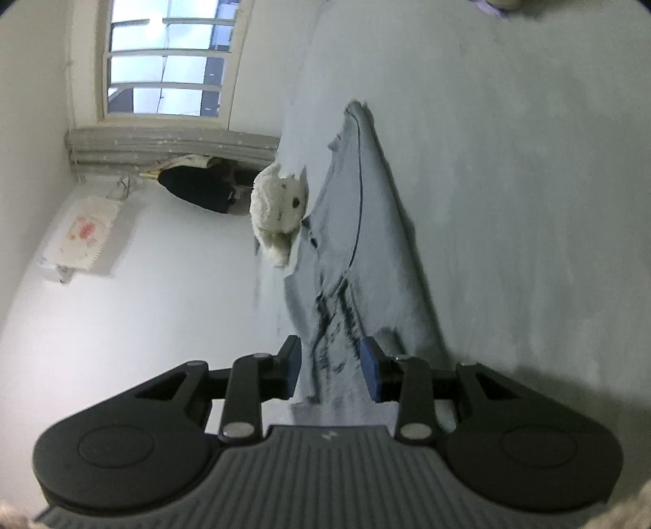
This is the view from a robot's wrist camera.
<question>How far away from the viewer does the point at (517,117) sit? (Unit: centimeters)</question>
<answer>The point at (517,117) appears at a camera distance of 12.3 centimeters.</answer>
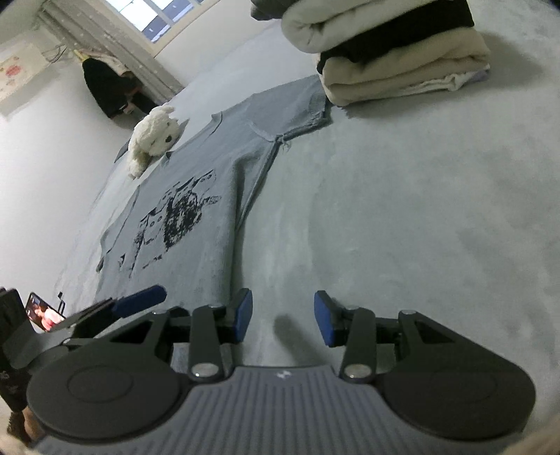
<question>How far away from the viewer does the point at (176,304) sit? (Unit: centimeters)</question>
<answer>The point at (176,304) appears at a camera distance of 24.8 centimeters.</answer>
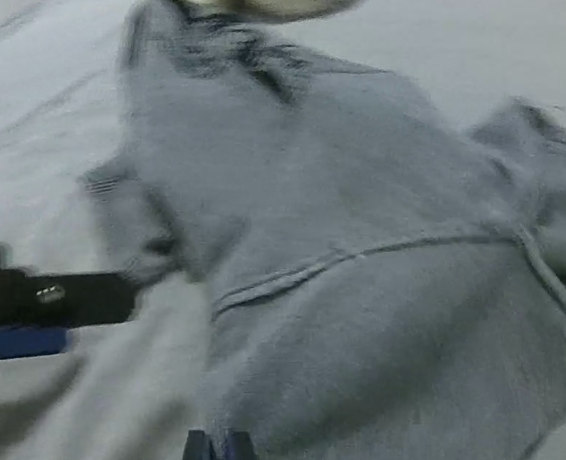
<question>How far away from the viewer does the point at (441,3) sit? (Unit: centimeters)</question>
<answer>The point at (441,3) appears at a camera distance of 48.5 centimeters.</answer>
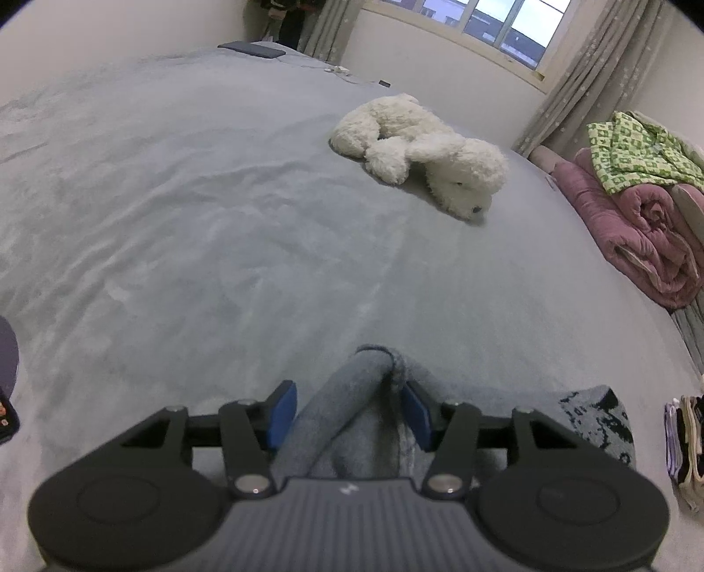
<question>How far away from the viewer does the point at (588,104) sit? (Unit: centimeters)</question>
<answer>The point at (588,104) appears at a camera distance of 144.7 centimeters.</answer>
